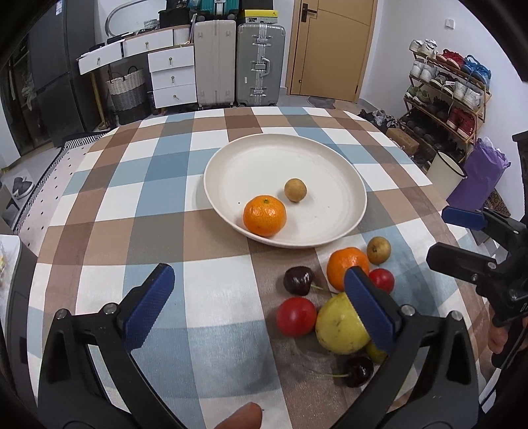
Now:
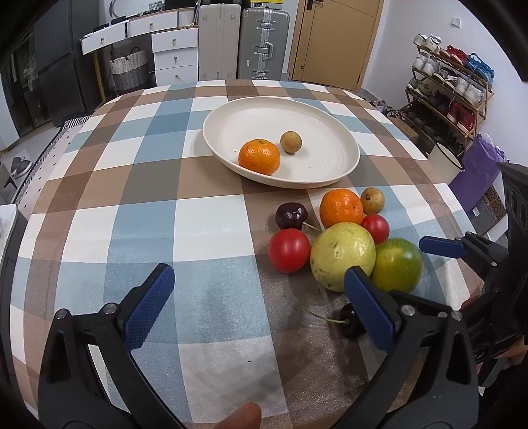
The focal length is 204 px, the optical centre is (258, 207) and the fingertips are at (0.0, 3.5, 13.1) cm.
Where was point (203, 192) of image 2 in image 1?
[210, 254]
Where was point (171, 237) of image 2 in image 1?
[182, 302]
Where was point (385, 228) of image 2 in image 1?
[390, 281]
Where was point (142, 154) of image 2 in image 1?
[143, 205]
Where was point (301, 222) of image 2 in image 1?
[308, 285]
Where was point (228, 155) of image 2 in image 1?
[232, 210]
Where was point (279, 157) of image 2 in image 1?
[284, 215]
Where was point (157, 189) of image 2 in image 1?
[163, 249]
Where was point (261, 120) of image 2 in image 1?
[264, 162]
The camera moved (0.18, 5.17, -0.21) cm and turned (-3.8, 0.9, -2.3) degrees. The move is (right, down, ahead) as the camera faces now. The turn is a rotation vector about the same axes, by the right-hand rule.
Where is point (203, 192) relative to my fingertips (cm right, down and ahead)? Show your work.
Match in image 1: (210, 254)
Lens distortion: small
Corrected for the turn = (210, 254) rotated by (3.8, -0.9, 2.3) degrees = (206, 238)
Disparity in y = 238 − 192 = 46 px
Pixels from centre = 238 − 207 = 31 px
Depth = (focal length × move down − pixels from centre × move ahead) ÷ disparity = (204 × 5.17 − 31 × (-0.21)) ÷ 46 = (1054.68 − (-6.51)) ÷ 46 = 1061.19 ÷ 46 = 23.1 cm
Right of the camera = (x − centre x) × depth ÷ focal length = (203 − 258) × 23.1 ÷ 204 = -6.2 cm
Down from the camera = (y − centre y) × depth ÷ focal length = (192 − 207) × 23.1 ÷ 204 = -1.7 cm
From the fingertips = (right, down, depth) − fingertips = (-6.2, -1.7, 23.1) − (0.0, 3.5, 13.1) = (-6.2, -5.2, 10.0) cm
Between the fingers? no
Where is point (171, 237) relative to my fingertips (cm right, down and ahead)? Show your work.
Match in image 1: (182, 302)
Lens distortion: too large to triangulate
Depth by eye ≈ 18.4 cm
Right of the camera ≈ -8.5 cm
Down from the camera ≈ 2.9 cm
From the fingertips = (right, down, depth) − fingertips = (-8.5, 2.9, 18.4) − (0.0, 3.5, 13.1) = (-8.5, -0.6, 5.3) cm
Between the fingers? no
